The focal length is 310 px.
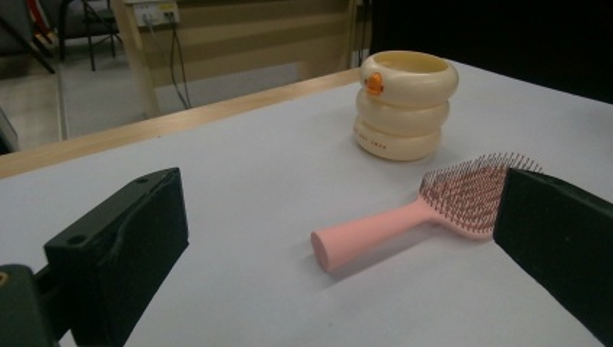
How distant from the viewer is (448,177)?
12.71 inches

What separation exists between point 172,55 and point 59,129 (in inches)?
38.86

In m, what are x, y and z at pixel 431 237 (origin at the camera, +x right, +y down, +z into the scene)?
(0.106, 0.054, 0.265)

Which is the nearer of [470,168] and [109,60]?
[470,168]

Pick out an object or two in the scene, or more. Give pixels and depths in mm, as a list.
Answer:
- cream holder (405, 106): 314 mm
- hairbrush (425, 213): 258 mm

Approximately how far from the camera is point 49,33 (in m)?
3.023

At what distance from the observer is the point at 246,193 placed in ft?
1.014

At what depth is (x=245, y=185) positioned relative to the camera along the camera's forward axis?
1.045ft

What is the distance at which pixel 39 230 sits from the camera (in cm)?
26.3

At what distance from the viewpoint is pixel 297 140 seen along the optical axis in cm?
38.9

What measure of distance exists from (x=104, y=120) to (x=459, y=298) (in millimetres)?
2215

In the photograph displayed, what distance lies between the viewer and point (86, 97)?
2.213 m

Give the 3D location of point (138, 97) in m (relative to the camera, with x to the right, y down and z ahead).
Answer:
(-1.188, -0.538, 2.199)

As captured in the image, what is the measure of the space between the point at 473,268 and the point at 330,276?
4.39 inches

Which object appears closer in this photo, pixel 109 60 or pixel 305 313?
pixel 305 313

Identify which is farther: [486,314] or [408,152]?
[408,152]

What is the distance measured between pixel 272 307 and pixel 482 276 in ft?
0.516

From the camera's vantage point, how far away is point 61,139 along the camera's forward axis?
5.729 ft
